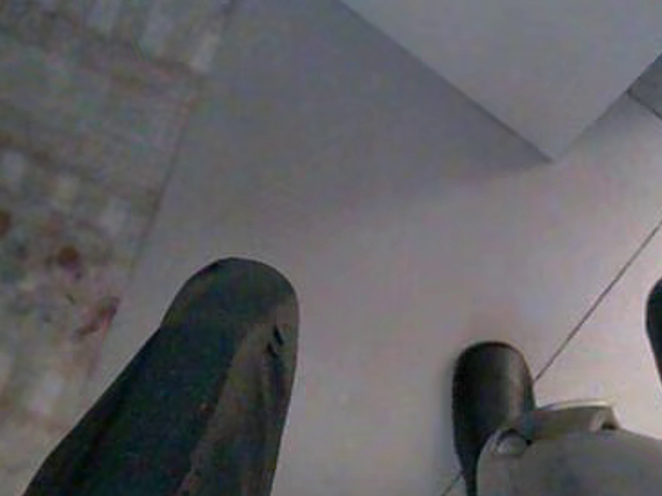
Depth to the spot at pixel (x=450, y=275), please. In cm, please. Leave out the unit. 62.2
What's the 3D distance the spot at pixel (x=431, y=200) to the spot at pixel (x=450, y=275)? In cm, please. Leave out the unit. 6.6
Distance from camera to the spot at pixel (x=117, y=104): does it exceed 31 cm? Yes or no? Yes
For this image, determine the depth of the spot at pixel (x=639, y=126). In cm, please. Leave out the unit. 59.6
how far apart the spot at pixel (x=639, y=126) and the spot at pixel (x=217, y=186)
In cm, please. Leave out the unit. 36.8
